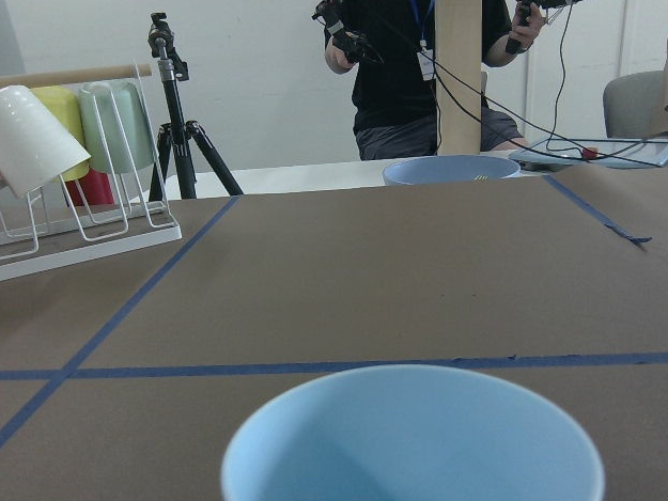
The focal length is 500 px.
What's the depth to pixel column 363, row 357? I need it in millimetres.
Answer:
around 294 millimetres
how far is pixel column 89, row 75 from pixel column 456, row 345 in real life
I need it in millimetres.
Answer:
around 437 millimetres
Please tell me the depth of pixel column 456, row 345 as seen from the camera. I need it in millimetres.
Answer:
around 297 millimetres
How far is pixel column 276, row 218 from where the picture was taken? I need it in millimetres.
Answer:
around 562 millimetres
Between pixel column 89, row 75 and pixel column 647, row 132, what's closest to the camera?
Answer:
pixel column 89, row 75
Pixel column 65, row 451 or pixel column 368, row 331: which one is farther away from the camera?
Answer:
pixel column 368, row 331
